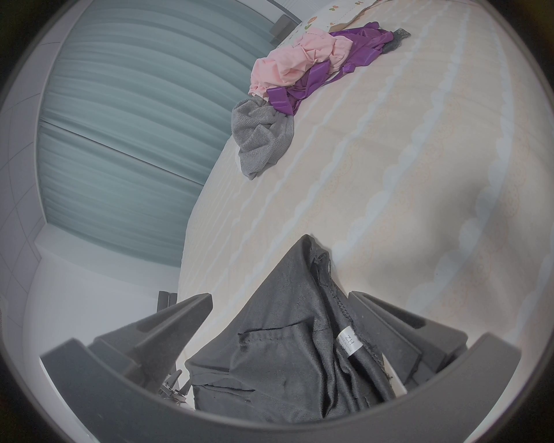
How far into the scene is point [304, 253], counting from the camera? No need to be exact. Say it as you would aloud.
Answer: Six inches.
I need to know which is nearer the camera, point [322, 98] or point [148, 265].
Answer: Point [322, 98].
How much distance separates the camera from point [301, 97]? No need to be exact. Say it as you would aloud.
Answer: Eleven inches.
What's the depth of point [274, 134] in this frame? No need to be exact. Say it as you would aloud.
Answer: Ten inches.
